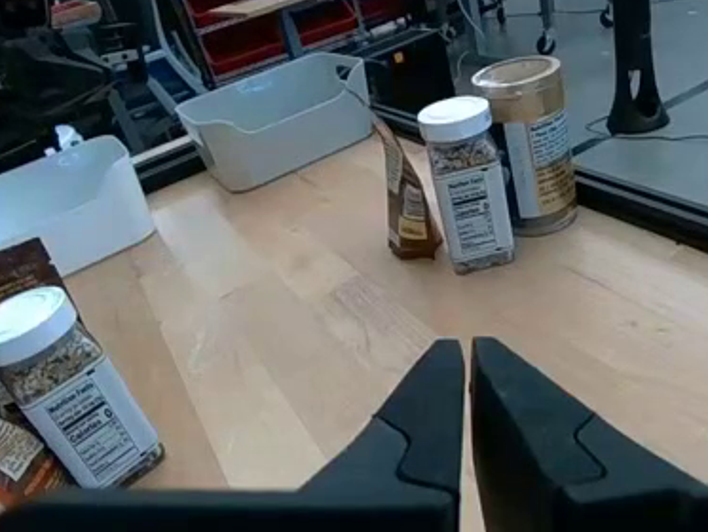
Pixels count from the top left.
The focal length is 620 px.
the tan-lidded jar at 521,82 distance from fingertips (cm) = 30.2
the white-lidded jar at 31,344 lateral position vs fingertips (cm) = left by 17.5
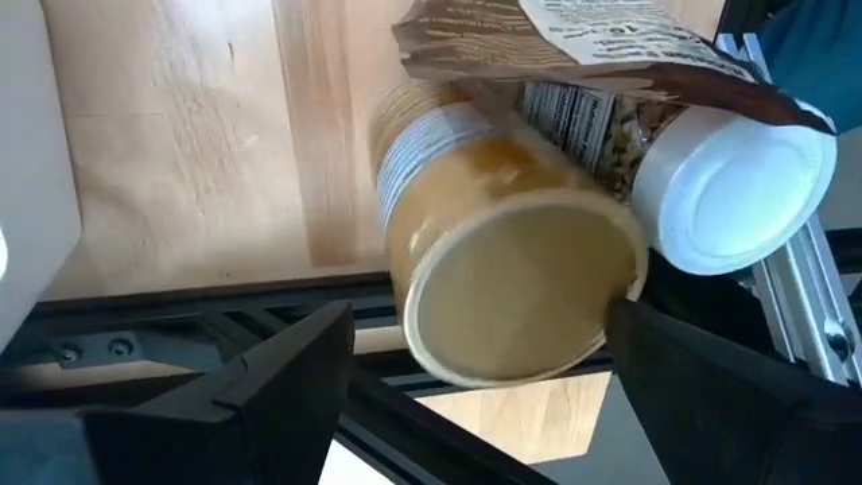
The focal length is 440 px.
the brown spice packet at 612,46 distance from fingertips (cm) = 6.8
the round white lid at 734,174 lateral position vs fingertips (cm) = right by 5.7
